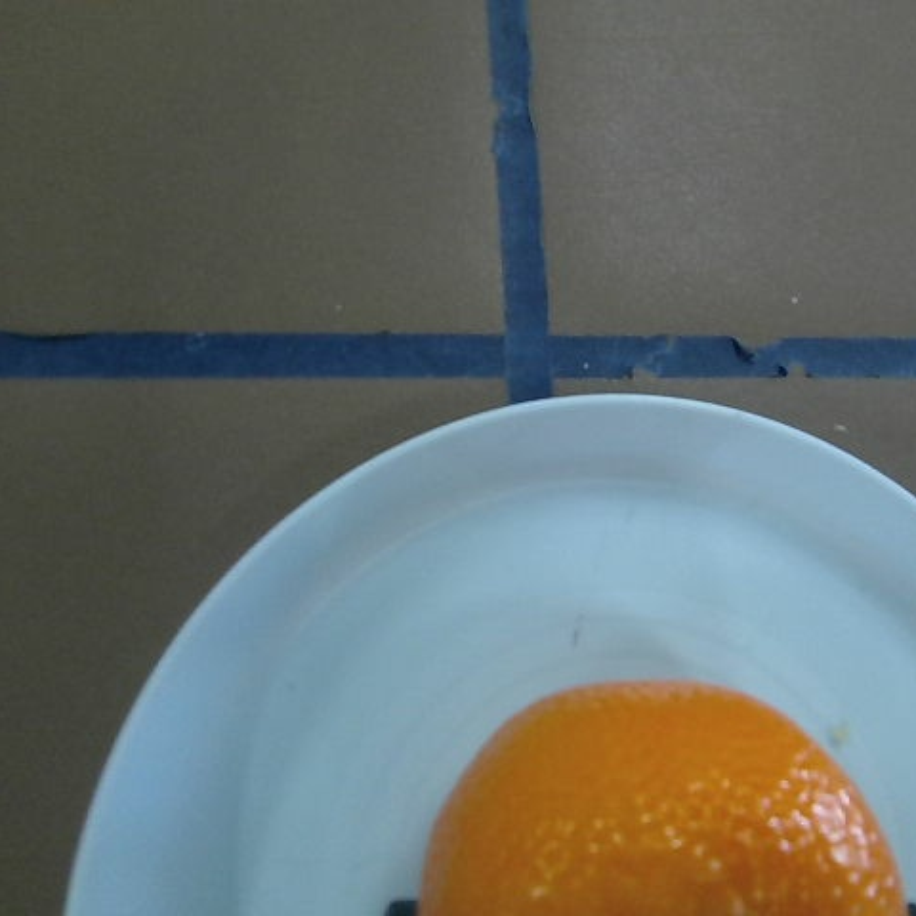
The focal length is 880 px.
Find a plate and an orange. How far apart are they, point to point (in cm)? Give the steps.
Plate: at (539, 548), depth ≈ 18.0 cm
Orange: at (636, 796), depth ≈ 13.9 cm
Gap across the image ≈ 3.9 cm
Depth gap = 18.0 - 13.9 = 4.1 cm
Straight-line distance = √(gap across the image² + depth gap²) = √(3.9² + 4.1²) = 5.7 cm
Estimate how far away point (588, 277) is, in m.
0.201
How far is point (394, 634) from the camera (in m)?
0.173
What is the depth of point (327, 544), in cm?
16.6
